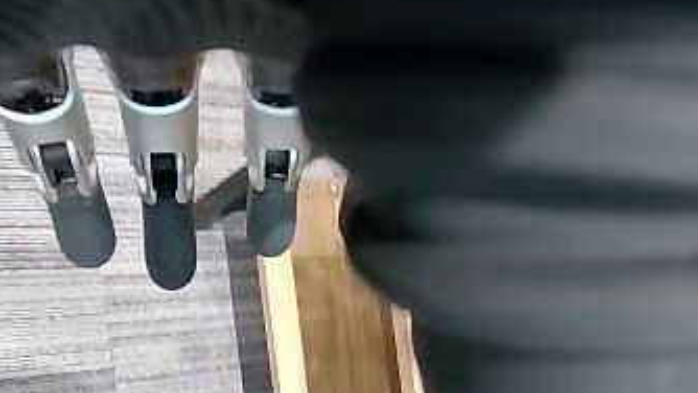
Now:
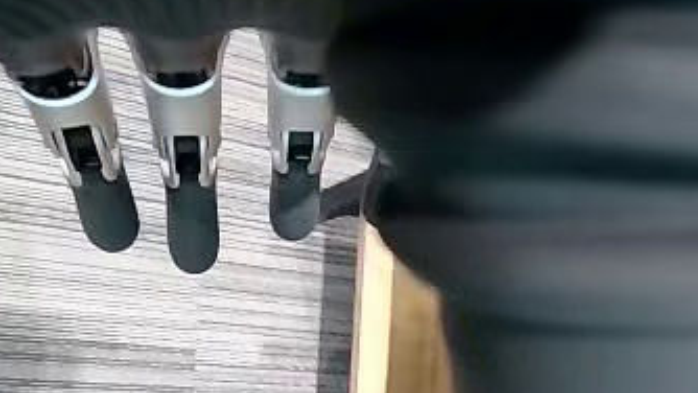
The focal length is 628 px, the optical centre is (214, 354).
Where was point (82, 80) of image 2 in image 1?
moved
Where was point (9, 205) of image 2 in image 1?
out of view
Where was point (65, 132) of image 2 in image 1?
moved
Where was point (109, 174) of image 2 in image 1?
moved
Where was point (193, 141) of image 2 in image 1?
moved
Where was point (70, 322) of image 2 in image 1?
out of view
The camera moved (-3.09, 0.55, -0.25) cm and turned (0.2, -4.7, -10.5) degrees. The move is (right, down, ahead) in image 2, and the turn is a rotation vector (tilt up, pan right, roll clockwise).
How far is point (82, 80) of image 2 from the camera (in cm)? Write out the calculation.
Match in image 1: it moved, so can't triangulate
Depth ~ 12.2 cm
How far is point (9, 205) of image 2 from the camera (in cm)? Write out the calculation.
Match in image 1: out of view, so can't triangulate
Depth ~ 54.1 cm
